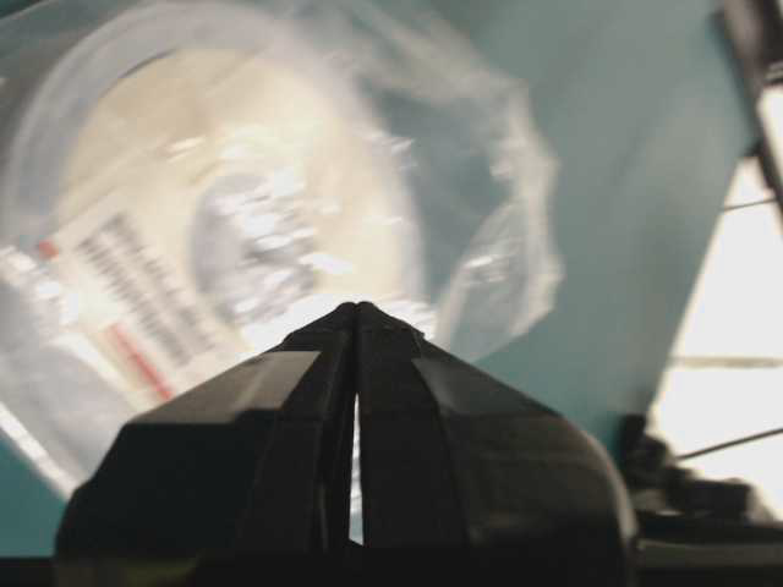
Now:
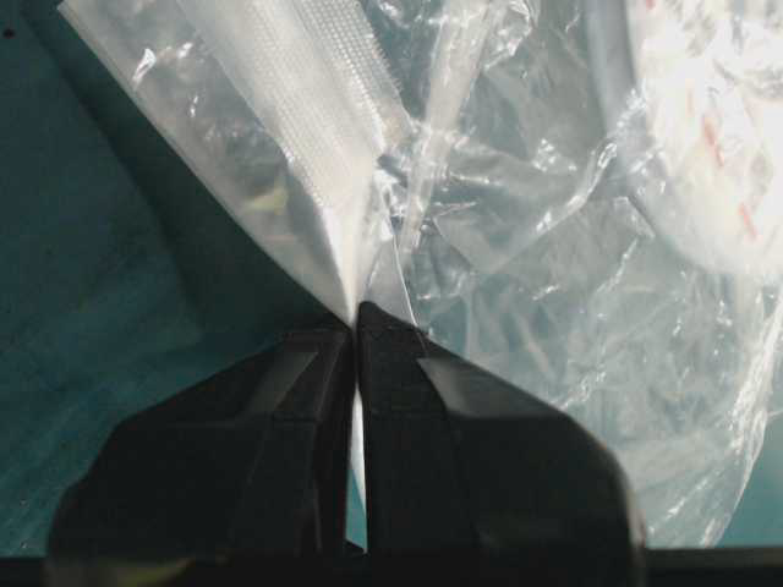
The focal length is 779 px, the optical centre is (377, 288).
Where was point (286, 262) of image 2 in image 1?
out of view
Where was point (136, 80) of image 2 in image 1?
out of view
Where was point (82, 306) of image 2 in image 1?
out of view
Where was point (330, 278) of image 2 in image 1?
out of view
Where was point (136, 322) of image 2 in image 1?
out of view
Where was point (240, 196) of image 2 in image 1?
out of view
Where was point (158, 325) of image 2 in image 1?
out of view
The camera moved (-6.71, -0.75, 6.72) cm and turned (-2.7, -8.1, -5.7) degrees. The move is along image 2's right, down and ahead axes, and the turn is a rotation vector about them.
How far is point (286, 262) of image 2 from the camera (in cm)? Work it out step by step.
Match in image 1: out of view, so can't triangulate
Depth ≈ 15.6 cm
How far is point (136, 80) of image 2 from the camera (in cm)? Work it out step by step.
Match in image 1: out of view, so can't triangulate
Depth ≈ 14.2 cm
